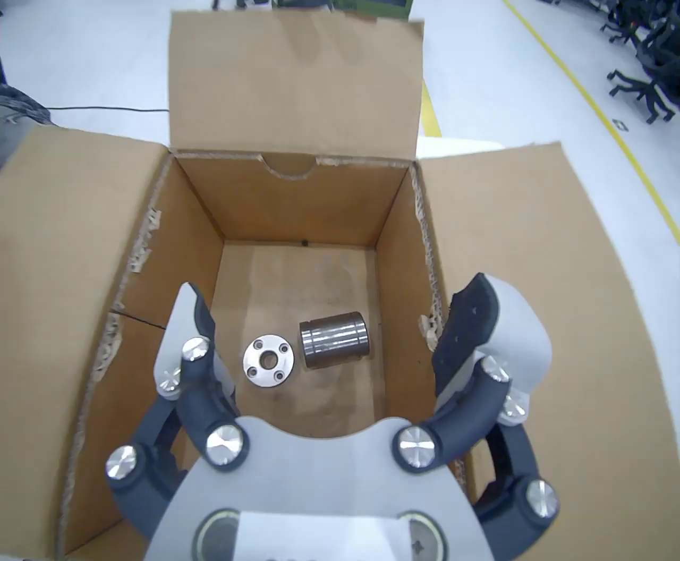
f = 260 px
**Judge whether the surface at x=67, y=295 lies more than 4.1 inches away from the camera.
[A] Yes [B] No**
A

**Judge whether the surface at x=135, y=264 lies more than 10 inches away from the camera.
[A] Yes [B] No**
B

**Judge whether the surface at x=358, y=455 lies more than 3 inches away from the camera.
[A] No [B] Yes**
A

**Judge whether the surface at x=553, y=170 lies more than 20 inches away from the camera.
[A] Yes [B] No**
B

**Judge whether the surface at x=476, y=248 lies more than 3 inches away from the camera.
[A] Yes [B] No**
A

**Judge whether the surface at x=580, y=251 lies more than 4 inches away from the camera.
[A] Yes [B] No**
A

